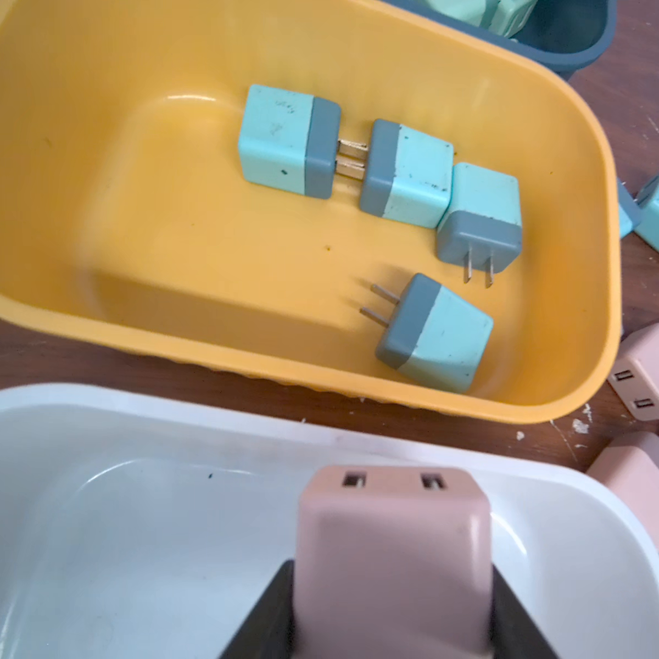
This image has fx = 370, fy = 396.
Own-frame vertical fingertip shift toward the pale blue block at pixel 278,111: Up
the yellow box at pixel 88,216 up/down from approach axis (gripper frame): Up 6.6 cm
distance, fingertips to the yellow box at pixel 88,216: 19.1 cm
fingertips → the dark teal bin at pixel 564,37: 30.2 cm
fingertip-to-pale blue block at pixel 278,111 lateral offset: Left 5.1 cm
